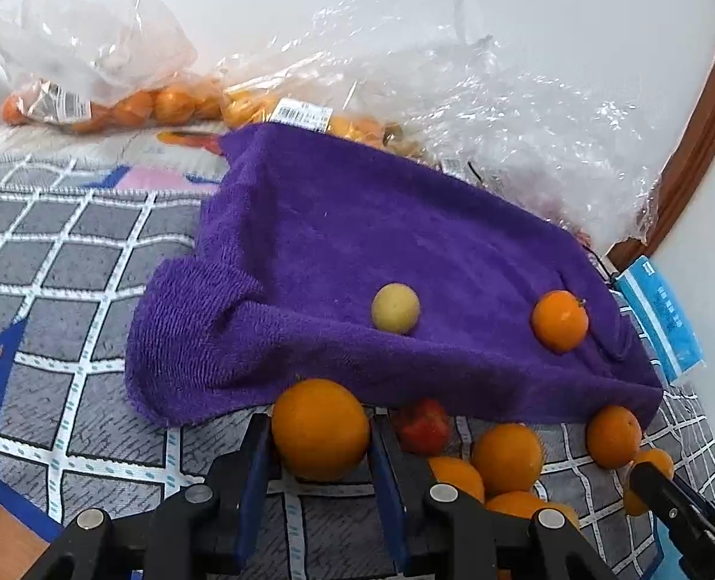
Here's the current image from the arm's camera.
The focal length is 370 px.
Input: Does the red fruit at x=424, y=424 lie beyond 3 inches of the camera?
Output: Yes.
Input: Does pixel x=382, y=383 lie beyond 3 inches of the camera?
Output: Yes.
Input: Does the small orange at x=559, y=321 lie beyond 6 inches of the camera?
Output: Yes.
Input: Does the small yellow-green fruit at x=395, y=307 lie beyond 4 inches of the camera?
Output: Yes.
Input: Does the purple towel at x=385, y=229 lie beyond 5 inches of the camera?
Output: Yes.
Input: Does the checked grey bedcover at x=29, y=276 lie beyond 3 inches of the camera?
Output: Yes.
